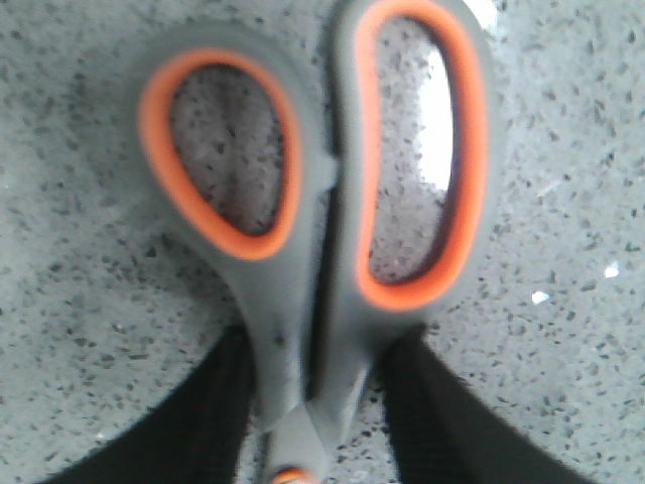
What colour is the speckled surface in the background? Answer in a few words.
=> Grey with dark specks
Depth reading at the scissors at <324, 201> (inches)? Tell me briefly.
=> Around 4.3 inches.
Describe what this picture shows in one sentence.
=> A pair of grey and orange scissors lies on a speckled grey surface, with the dark, blurry tips of a gripper at the bottom edge.
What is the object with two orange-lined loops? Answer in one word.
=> Scissors
